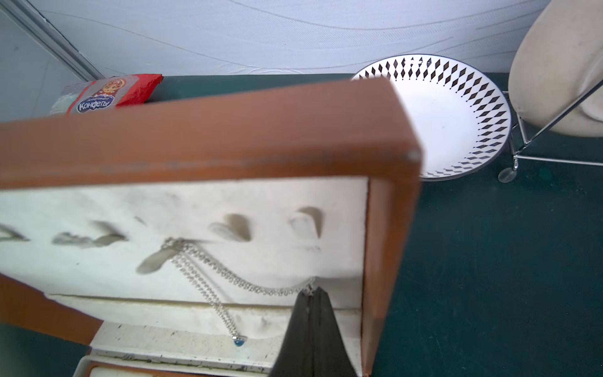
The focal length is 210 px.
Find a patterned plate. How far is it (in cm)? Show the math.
Position in the image: (455, 104)
Opposite edges: (405, 54), (482, 166)
Size in the image = √((482 - 405)² + (166 - 54)²) = 136 px
Real size ≈ 18.8 cm
Distance = focal length · real size / size in the image = 210 · 18.8 / 136 = 29.0 cm
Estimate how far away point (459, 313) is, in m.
0.20
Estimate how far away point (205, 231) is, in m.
0.08
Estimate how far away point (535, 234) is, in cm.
22.3
